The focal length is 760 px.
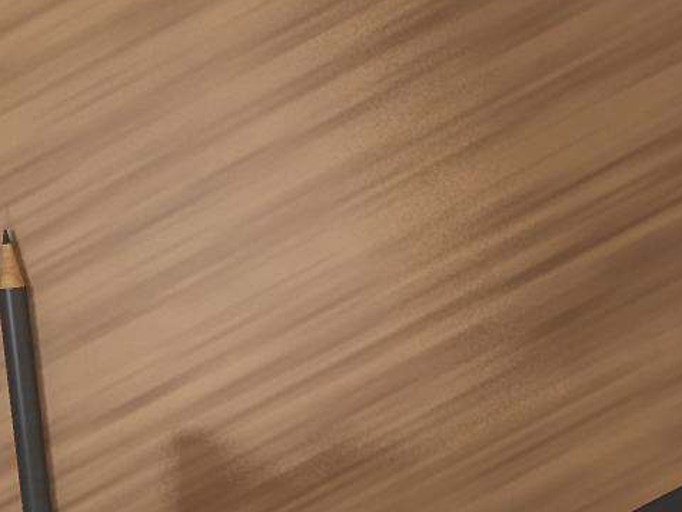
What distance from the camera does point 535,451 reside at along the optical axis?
230 mm

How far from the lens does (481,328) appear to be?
0.229m

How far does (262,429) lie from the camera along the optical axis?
0.231 metres

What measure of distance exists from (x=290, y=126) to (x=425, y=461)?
110mm

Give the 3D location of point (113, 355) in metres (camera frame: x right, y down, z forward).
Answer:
(-0.069, 0.030, 0.231)

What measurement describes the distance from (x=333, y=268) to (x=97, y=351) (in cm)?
7.6

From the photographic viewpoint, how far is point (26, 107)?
23.0 cm

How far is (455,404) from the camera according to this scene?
230 mm

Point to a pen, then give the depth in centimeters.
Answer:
[26,414], 22.4 centimeters

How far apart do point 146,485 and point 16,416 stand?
43 mm

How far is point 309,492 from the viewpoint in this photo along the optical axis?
0.231m

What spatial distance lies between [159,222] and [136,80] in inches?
1.67

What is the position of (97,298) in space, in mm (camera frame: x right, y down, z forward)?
(-74, 13, 231)

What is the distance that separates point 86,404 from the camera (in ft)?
0.760

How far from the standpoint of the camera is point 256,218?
0.230 metres
